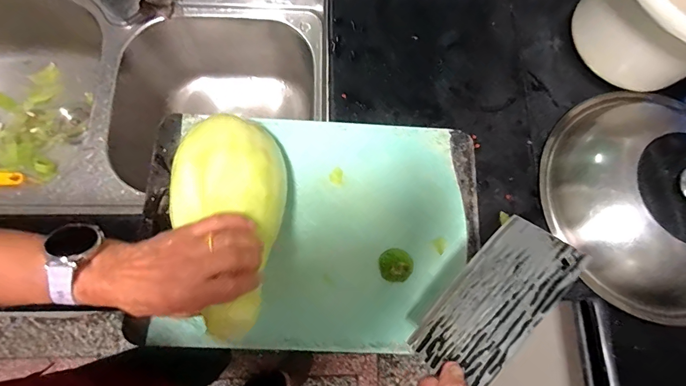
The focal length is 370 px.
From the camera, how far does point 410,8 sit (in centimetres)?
59.2

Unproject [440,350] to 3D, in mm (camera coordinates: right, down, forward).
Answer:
(96, 155, 369)

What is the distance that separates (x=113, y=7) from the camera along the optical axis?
54.8cm

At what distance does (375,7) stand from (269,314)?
1.582 ft

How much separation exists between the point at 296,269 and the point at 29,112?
2.149ft

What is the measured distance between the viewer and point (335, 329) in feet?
1.493

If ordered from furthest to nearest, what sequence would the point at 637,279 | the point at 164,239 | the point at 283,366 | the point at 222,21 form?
the point at 283,366 → the point at 222,21 → the point at 637,279 → the point at 164,239

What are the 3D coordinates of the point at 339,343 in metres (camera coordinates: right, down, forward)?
(-0.004, 0.181, 0.450)

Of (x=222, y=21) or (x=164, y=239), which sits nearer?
(x=164, y=239)

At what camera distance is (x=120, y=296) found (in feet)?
1.075

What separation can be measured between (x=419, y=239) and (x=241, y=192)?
9.20 inches

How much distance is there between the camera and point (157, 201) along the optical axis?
486 millimetres

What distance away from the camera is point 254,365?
3.845 feet

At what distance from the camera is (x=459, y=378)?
1.094 feet

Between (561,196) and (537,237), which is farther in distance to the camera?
(561,196)

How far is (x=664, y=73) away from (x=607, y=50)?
0.080m

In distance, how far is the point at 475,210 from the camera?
1.648 feet

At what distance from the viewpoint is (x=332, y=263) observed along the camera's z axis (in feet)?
1.572

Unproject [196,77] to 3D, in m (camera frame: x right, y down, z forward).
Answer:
(-0.291, -0.230, 0.745)

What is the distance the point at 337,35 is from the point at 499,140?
28.9 cm

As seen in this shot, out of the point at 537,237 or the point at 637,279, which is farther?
the point at 637,279

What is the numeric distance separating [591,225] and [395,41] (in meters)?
0.406

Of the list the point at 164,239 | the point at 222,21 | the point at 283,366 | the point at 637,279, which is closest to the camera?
the point at 164,239
